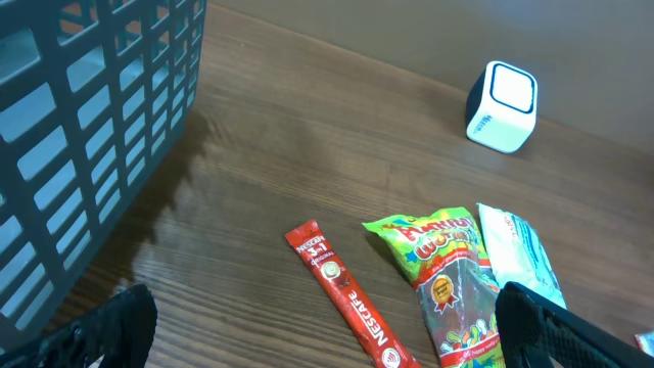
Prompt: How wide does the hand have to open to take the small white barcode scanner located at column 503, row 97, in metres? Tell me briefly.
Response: That'd be about 0.105 meters.

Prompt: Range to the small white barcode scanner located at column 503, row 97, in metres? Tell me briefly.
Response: I'd estimate 0.496 meters.

